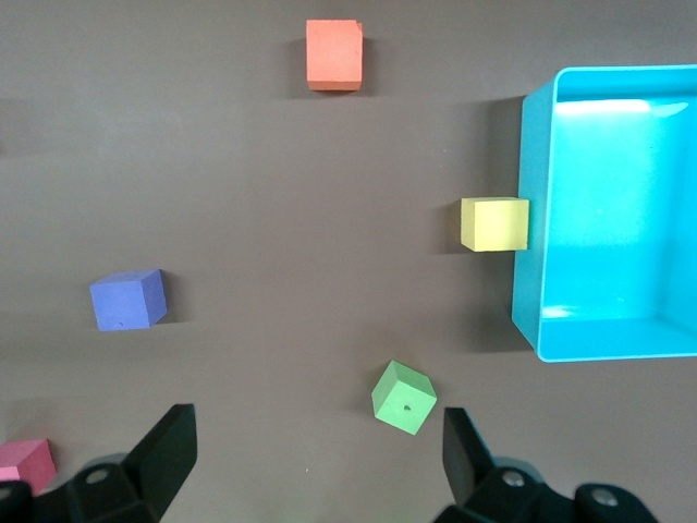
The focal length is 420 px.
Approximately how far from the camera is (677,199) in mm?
550

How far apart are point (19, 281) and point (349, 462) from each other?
0.52m

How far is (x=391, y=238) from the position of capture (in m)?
0.55

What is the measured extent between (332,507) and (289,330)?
0.965ft

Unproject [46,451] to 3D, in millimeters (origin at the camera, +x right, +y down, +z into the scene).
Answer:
(-434, 268, 594)

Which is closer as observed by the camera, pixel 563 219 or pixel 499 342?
pixel 563 219

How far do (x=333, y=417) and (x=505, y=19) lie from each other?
1.861 feet

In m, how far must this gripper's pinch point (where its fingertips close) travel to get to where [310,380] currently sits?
0.45

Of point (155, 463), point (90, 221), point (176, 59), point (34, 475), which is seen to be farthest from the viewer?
point (34, 475)

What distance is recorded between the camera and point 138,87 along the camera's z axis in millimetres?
503

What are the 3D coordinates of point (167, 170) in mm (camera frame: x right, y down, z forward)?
(-230, -116, 525)

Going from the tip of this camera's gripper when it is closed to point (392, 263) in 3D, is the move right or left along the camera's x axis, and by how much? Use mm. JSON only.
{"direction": "right", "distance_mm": 66}

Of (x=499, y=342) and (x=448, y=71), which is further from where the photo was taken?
(x=499, y=342)

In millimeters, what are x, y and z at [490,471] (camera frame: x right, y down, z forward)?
(37, 55, 111)

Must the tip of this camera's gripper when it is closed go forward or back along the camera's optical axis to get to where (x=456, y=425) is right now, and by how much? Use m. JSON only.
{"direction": "back", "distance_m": 0.032}

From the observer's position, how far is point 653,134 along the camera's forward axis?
532 mm

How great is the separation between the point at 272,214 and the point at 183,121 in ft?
0.51

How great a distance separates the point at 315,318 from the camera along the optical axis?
22.58 inches

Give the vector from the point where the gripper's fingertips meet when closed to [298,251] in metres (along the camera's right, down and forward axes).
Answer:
(-0.058, -0.075, 0.388)

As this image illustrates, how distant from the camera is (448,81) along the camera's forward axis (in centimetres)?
51.3

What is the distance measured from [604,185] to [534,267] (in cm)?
16.8

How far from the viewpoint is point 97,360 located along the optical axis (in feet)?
1.89

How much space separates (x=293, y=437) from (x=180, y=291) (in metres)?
0.27

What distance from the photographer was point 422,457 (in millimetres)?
627

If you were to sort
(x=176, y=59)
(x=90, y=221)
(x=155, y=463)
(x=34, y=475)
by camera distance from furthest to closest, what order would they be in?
(x=34, y=475)
(x=90, y=221)
(x=176, y=59)
(x=155, y=463)

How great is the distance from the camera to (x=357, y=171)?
0.53m

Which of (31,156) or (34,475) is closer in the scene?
(31,156)
